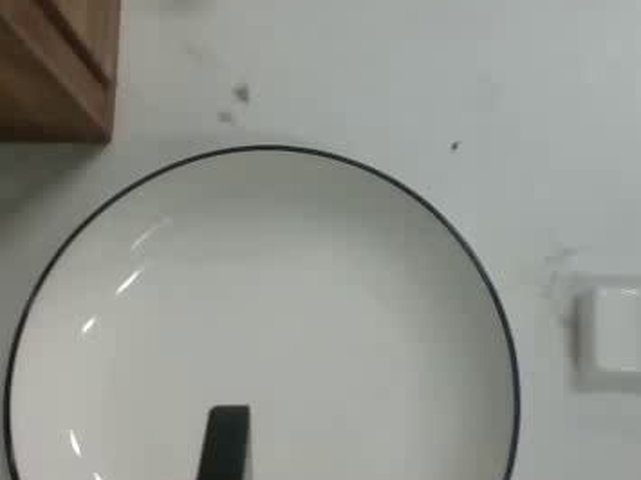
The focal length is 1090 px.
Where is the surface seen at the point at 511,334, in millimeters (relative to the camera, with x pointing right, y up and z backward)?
(69, -34, -397)

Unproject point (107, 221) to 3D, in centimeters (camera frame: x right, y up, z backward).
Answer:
(-8.1, 0.7, -41.3)

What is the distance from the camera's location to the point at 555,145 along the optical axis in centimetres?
44.1

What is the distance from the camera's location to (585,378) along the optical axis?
16.54 inches

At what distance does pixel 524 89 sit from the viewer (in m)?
0.45

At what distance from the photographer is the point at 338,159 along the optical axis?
40.7cm

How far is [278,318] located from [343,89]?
0.10 m

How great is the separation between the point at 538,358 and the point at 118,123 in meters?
0.20

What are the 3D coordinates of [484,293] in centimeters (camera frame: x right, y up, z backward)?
(6.0, -2.0, -40.2)

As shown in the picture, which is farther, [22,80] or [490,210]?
[490,210]

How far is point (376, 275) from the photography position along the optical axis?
0.42m

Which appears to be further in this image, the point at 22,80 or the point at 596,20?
the point at 596,20

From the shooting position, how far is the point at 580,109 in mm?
444

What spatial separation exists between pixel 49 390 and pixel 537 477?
18.7 centimetres

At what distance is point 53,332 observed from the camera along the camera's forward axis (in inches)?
16.24

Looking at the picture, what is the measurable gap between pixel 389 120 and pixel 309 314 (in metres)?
0.09

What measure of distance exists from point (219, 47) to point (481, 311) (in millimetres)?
156

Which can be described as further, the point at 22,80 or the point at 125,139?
the point at 125,139

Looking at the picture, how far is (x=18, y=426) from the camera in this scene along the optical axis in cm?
40.2

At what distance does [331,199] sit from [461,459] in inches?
4.27

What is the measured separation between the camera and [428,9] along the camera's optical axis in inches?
17.93
